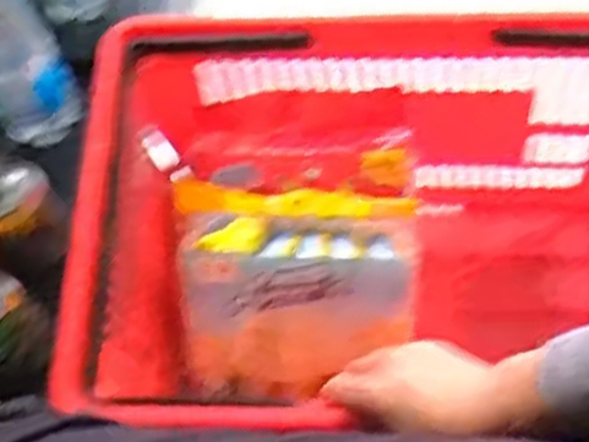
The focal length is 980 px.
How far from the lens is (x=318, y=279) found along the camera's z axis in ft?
2.518

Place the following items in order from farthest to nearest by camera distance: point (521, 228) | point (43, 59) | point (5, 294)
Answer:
point (521, 228), point (43, 59), point (5, 294)

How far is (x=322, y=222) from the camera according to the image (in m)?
0.799

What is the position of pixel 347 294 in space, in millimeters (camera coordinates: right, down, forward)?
(42, 58, 771)

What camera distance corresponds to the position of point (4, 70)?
843mm

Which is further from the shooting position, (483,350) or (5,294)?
(483,350)

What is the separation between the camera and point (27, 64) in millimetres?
844

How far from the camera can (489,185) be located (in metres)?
0.932

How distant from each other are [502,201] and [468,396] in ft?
1.246

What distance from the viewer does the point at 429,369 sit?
625mm

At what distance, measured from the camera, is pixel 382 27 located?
758mm

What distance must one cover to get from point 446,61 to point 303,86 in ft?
0.401

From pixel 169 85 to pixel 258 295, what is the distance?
19.0cm

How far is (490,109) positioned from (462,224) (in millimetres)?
149

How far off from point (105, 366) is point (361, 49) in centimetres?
31.5

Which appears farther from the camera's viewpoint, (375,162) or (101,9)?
(101,9)

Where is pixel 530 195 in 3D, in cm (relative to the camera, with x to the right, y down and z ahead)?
(22.8, -2.5, 93.5)

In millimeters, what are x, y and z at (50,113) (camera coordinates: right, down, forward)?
(-217, -96, 873)

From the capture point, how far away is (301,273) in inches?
30.19

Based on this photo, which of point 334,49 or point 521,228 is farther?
point 521,228

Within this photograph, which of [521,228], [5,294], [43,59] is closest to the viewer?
[5,294]

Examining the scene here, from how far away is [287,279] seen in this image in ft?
2.523

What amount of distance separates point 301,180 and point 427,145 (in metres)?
0.132
